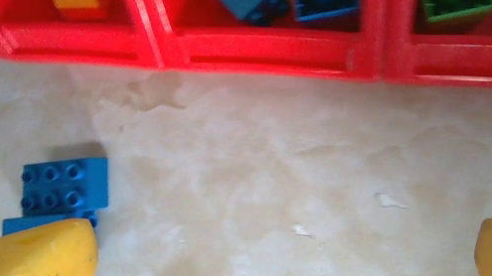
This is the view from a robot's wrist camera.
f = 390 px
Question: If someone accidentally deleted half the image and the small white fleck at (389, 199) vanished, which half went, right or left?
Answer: right

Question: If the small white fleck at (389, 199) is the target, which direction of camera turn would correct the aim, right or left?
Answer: right

